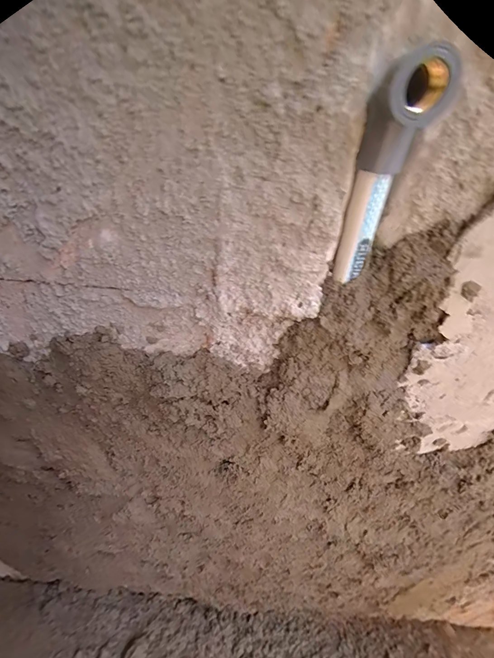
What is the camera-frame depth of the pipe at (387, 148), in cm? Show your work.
Opposite edges: (458, 51), (332, 278)
True size across the view ≈ 16.4 cm
Size in pixels = √((458 − 332)² + (278 − 51)²) = 260 px
Focal length ≈ 310 px
Depth = focal length × true size / size in pixels = 310 × 16.4 / 260 = 19.6 cm
